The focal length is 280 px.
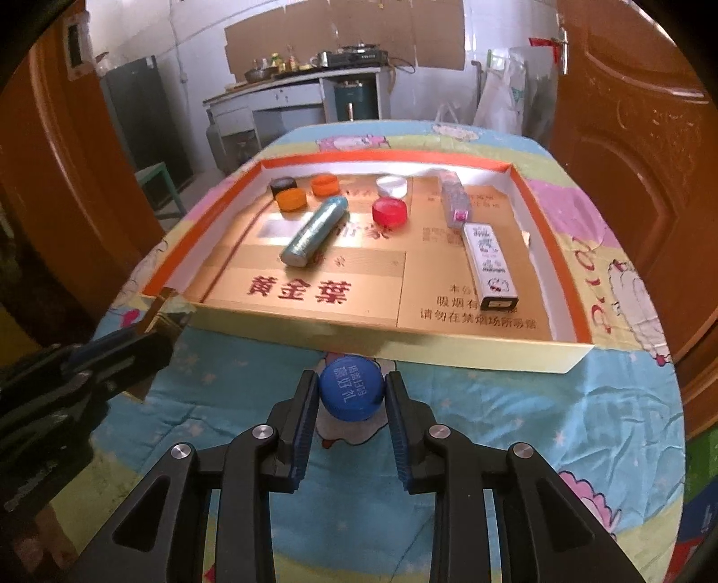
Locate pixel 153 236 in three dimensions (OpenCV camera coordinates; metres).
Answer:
(-0.245, -0.086, 0.266)

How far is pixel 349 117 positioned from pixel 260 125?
0.607 m

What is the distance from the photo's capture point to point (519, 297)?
0.165m

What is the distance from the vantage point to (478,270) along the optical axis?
6.63 inches

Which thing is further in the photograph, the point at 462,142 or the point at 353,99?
the point at 353,99

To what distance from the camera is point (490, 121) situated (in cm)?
100.4

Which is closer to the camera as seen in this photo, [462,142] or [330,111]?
[462,142]

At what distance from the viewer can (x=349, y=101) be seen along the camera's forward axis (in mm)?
1323

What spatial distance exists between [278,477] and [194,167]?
3121 millimetres

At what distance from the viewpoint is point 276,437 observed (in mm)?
76

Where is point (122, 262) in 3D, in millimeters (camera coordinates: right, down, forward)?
(-259, -50, 227)

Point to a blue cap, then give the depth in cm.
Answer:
(351, 393), 11.2 cm

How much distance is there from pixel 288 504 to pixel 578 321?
0.599 ft

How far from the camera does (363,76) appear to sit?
1180 mm

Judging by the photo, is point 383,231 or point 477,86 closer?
point 383,231

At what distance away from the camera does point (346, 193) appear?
0.271m

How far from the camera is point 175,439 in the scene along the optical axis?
129 millimetres

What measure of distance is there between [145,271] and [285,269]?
17.4 cm
